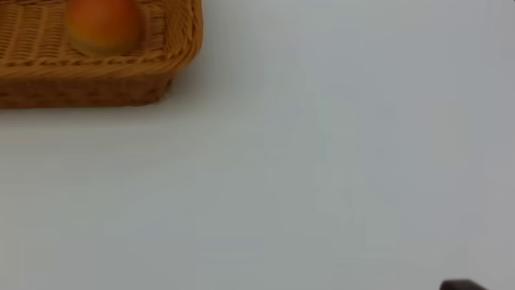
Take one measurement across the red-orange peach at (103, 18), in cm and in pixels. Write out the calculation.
Physical span ≈ 6.5 cm
Opposite edges: (66, 18), (141, 18)
Span in pixels = 141 - 66 = 75 px
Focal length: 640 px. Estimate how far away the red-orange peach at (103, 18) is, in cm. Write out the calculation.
Depth = focal length * physical span / span in pixels = 640 * 6.5 / 75 = 55.5 cm
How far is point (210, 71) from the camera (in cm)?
57.4
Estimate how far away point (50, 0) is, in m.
0.629
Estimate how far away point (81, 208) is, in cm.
46.8
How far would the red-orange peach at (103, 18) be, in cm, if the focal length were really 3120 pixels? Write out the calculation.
Depth = focal length * physical span / span in pixels = 3120 * 6.5 / 75 = 270.4 cm
